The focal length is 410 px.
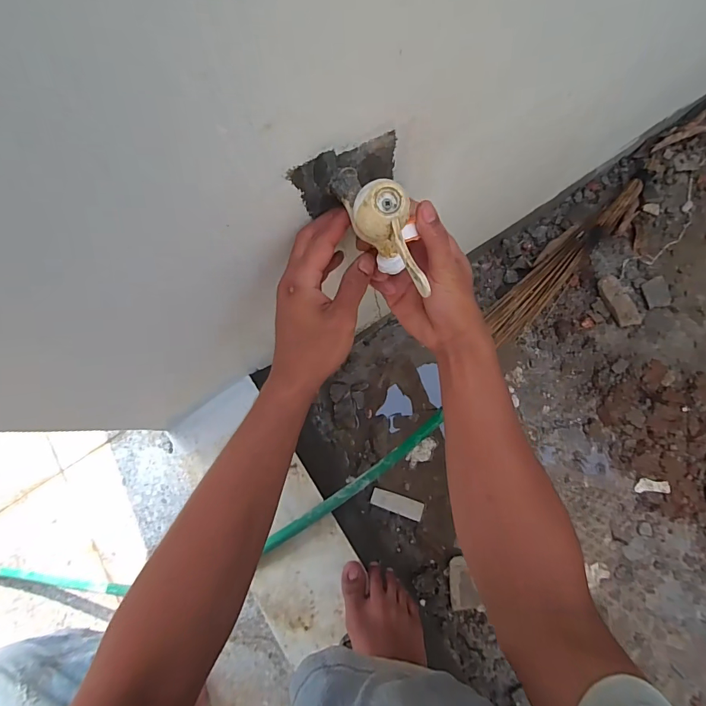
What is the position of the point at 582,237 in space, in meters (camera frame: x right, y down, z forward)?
(0.456, -0.230, 0.781)

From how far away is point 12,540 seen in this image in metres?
0.94

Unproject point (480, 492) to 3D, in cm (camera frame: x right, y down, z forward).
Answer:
(11.8, 12.6, 37.7)

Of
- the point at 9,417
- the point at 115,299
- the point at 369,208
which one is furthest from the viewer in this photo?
the point at 115,299

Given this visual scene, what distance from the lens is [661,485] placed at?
745 millimetres

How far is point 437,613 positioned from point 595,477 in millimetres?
387

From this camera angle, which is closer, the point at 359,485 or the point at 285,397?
the point at 285,397

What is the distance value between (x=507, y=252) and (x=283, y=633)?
0.78 metres

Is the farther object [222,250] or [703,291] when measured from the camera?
[703,291]

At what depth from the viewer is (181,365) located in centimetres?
59.5

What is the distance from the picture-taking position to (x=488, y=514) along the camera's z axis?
37.1 centimetres

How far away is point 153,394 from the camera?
0.57 m

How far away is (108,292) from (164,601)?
339mm

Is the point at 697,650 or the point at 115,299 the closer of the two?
the point at 115,299

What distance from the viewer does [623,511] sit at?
76.0 centimetres

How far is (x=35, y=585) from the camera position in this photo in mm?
884

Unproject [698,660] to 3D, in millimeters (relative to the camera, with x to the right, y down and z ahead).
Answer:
(595, 526, 704)

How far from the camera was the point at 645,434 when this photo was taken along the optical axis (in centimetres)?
75.5

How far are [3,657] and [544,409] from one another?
838 millimetres

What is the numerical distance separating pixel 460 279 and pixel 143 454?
2.757 ft

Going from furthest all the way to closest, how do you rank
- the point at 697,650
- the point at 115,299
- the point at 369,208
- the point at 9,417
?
the point at 697,650 → the point at 115,299 → the point at 9,417 → the point at 369,208

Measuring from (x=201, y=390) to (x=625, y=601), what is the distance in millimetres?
823

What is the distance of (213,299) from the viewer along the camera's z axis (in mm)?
600
